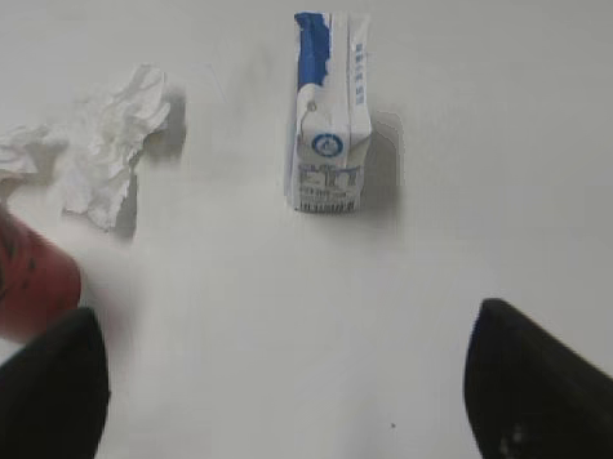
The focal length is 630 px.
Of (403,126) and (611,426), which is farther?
(403,126)

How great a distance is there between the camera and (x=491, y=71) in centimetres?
40.6

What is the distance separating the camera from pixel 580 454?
8.2 centimetres

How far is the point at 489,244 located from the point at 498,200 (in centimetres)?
2.8

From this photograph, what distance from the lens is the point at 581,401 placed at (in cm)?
8.5

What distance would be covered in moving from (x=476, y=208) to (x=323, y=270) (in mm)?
99

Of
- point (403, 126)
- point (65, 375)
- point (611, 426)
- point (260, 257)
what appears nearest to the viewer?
point (611, 426)

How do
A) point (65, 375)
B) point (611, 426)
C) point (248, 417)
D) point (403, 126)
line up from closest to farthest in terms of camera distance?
point (611, 426), point (65, 375), point (248, 417), point (403, 126)

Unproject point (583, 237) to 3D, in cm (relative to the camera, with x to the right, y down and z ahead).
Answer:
(16.0, 0.5, 37.1)

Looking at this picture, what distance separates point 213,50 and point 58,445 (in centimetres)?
34.2

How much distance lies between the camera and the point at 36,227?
0.36 m

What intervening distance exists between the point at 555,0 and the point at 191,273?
0.30 meters

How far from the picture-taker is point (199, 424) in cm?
33.1

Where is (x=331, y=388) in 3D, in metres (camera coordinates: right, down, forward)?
(0.013, 0.085, 0.339)

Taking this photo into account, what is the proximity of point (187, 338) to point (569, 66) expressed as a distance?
0.29 m

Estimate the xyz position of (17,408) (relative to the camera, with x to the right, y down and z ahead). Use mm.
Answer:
(-39, 24, 85)

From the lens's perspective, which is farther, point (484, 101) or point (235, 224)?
point (484, 101)

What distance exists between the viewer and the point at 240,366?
34.1 centimetres

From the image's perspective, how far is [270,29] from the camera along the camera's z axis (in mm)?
412

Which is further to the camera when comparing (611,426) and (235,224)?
(235,224)

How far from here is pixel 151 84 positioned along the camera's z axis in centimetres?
36.2

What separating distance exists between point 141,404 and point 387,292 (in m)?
0.15

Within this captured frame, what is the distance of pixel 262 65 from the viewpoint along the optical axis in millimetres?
403
